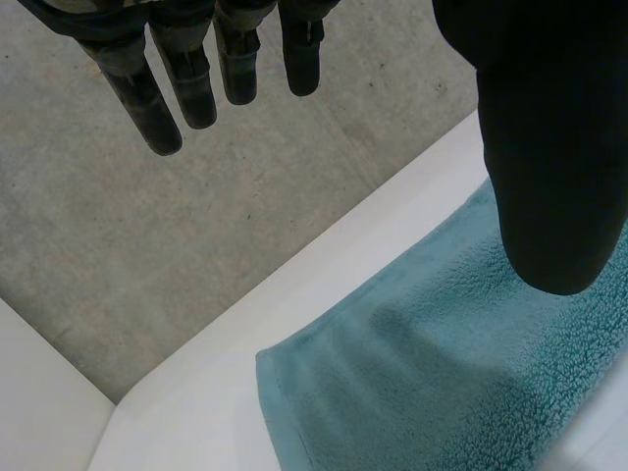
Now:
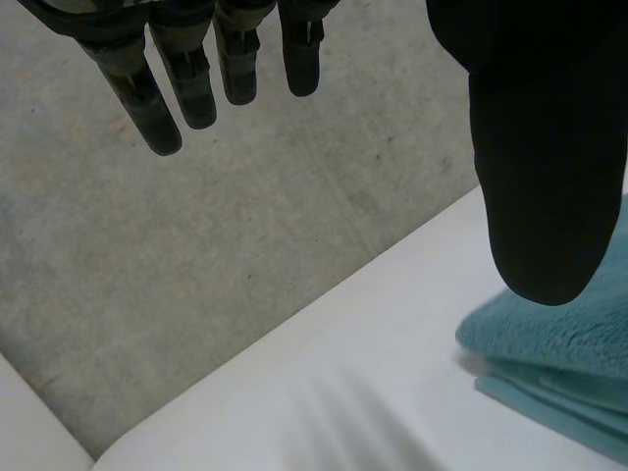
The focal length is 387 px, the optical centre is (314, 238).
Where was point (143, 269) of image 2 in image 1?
[141, 215]
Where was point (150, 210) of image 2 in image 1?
[142, 155]
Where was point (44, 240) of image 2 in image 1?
[38, 193]
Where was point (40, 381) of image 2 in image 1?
[53, 332]
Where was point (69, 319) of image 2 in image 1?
[73, 270]
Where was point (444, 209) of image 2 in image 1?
[443, 135]
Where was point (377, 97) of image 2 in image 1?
[365, 21]
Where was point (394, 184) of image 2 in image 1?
[390, 113]
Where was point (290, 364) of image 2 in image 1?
[296, 293]
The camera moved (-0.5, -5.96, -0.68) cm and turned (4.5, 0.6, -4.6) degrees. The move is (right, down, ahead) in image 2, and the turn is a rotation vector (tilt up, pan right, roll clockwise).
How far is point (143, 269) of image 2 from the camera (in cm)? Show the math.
Same point in image 1: (141, 215)
Lens distortion: small
Without the rotation = (141, 215) rotated by (-4.5, -0.6, 4.6) degrees = (138, 231)
Disparity in y = 231 - 269 = -38 px
Pixels from centre = 231 - 238 = -7 px
Depth = (focal length * move down - pixels from centre * move ahead) / disparity = (387 * (-5.96) - (-7) * (-0.68)) / (-38) = (-2306.52 - 4.76) / (-38) = -2311.28 / (-38) = 60.8 cm
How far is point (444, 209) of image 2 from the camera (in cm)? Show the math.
Same point in image 1: (443, 135)
Lens distortion: small
Without the rotation = (443, 135) rotated by (-4.5, -0.6, 4.6) degrees = (443, 177)
Disparity in y = 177 - 209 = -32 px
Pixels from centre = 177 - 238 = -61 px
Depth = (focal length * move down - pixels from centre * move ahead) / disparity = (387 * (-5.96) - (-61) * (-0.68)) / (-32) = (-2306.52 - 41.48) / (-32) = -2348 / (-32) = 73.4 cm
